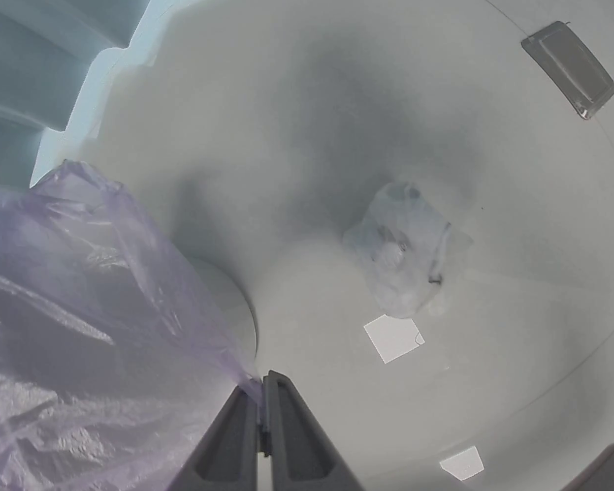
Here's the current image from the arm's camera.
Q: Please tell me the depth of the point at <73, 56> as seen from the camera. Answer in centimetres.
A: 28.4 cm
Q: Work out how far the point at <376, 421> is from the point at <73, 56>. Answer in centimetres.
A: 74.5 cm
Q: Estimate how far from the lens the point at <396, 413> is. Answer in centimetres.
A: 23.2 cm
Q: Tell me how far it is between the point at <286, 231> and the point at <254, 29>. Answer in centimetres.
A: 28.3 cm
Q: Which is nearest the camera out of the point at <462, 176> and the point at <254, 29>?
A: The point at <462, 176>
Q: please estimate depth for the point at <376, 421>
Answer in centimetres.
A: 23.6 cm
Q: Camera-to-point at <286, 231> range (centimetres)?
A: 26.5 cm
